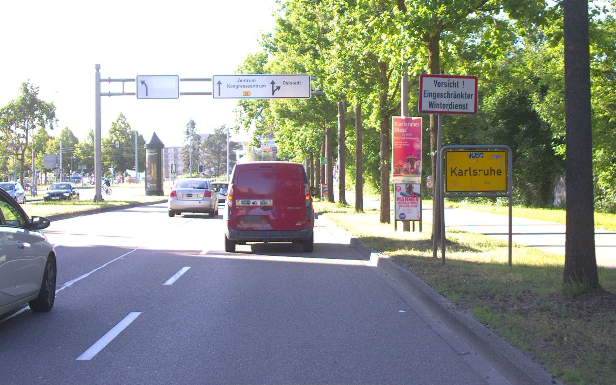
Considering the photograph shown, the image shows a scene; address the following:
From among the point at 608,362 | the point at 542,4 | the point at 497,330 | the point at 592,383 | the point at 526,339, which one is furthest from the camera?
the point at 542,4

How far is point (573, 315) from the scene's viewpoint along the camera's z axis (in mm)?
10265

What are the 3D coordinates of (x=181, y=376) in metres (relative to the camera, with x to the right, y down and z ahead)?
(-0.93, 1.39, 8.20)

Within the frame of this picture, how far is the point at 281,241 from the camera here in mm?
20546

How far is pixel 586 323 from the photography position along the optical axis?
32.1 ft

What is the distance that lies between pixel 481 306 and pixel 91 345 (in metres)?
3.81

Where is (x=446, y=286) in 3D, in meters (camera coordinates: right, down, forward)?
(1.66, 1.15, 13.01)

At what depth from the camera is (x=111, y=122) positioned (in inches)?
2196

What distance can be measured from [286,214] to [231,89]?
117 ft

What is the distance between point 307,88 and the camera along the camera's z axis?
55778 mm

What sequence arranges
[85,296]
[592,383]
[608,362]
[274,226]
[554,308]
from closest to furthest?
[592,383]
[608,362]
[554,308]
[85,296]
[274,226]

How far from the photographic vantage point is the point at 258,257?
65.5 feet

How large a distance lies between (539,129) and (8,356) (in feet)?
150

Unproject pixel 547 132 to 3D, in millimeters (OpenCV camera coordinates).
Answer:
(11500, -2632, 52370)

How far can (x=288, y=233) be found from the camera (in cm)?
2045

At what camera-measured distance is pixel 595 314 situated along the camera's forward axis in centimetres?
1057

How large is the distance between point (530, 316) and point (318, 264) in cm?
826

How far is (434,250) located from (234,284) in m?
5.60

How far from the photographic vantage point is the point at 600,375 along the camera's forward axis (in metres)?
7.31

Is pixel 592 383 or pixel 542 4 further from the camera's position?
pixel 542 4

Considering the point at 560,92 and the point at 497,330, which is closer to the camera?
the point at 497,330

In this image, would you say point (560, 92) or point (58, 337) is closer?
point (58, 337)

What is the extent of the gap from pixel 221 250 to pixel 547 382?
14.9 metres
